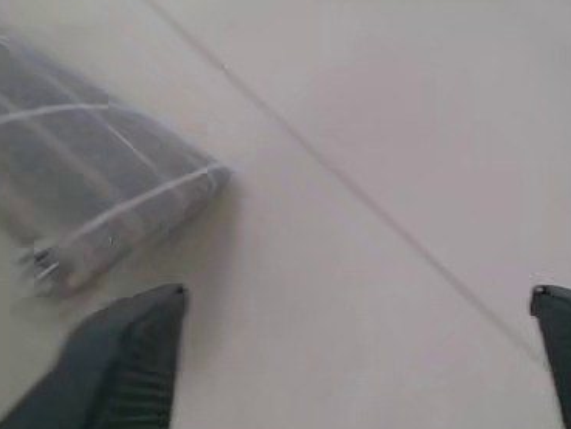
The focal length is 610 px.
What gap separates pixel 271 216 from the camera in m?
0.28

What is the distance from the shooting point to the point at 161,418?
0.08 metres

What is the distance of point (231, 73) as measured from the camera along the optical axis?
0.33m

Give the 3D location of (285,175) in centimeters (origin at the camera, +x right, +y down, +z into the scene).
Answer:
(0.0, -1.8, 29.5)

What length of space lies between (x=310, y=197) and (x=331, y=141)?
0.145 feet

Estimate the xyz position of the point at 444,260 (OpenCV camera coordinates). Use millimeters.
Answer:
(77, 23, 293)

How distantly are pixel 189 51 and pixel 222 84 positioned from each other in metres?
0.03

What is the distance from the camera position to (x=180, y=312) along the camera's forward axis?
0.10 meters

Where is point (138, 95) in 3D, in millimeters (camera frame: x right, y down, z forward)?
(-69, -56, 294)

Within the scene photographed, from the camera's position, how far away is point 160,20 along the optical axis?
0.34 meters

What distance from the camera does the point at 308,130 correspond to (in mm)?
322

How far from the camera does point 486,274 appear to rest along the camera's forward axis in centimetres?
29.5

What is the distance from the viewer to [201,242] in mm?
250

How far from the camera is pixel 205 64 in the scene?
12.94 inches
